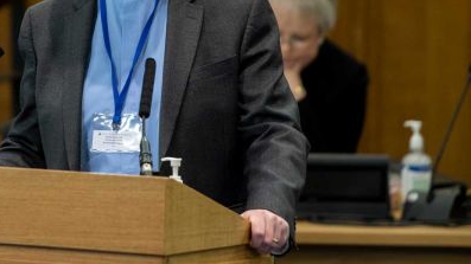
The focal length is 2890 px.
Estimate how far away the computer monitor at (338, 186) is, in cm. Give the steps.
Edges: (297, 205), (390, 205)
True span ≈ 31.8 cm
Span in the image = 390 − 297 = 93 px
Distance = focal length × true span / span in the image = 2890 × 31.8 / 93 = 988.2 cm
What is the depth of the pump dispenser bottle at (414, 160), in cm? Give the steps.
Edges: (405, 120), (405, 200)
True span ≈ 28.2 cm
Span in the image = 200 − 120 = 80 px
Distance = focal length × true span / span in the image = 2890 × 28.2 / 80 = 1018.7 cm
